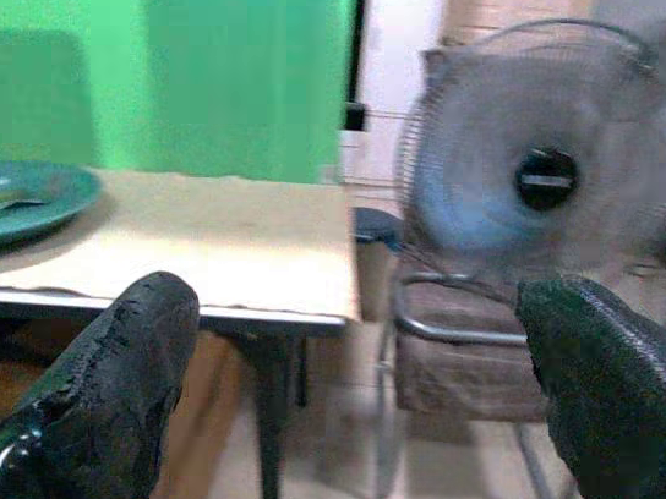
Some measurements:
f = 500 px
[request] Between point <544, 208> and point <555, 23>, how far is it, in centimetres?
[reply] 25.6 centimetres
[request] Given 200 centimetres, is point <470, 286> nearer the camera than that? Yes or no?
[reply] Yes
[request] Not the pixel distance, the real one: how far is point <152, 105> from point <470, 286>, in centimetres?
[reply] 61.9 centimetres
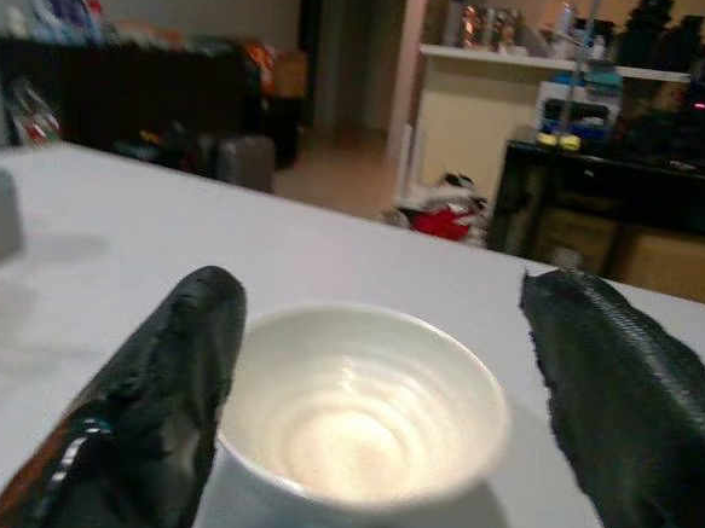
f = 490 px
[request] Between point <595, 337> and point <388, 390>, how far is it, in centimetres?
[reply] 23.7 centimetres
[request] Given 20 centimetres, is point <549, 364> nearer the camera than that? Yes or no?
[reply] Yes
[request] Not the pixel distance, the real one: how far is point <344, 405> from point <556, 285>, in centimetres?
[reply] 23.3 centimetres
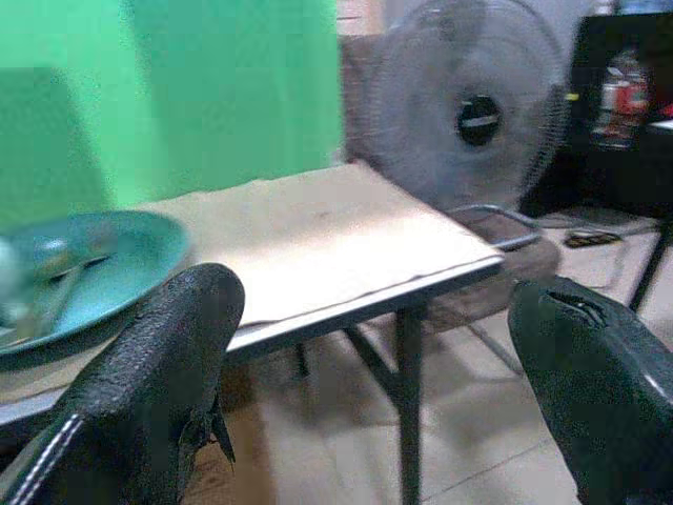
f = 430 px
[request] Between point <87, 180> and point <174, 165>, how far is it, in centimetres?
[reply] 9.9 centimetres
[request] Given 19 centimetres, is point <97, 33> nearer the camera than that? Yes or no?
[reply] No
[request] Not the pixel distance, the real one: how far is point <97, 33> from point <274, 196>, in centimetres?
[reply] 25.7 centimetres
